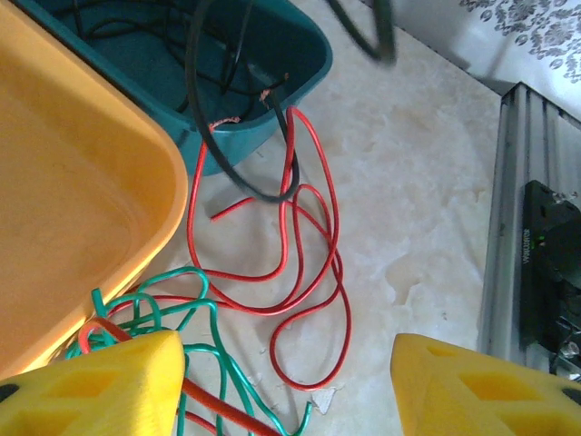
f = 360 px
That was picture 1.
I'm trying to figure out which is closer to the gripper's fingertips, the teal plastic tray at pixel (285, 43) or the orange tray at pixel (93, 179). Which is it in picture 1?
The orange tray.
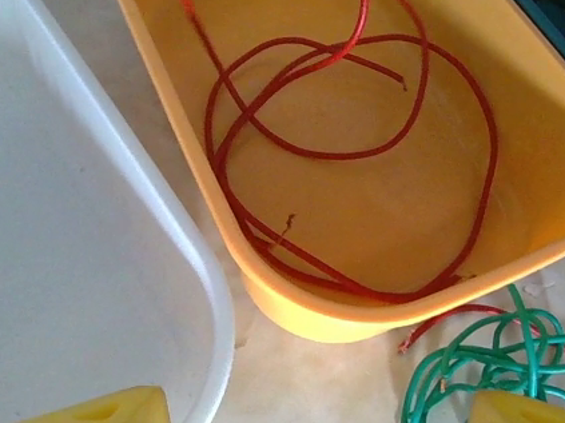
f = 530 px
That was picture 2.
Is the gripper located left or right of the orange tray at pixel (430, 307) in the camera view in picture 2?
Left.
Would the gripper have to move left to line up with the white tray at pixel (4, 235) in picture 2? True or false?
True.
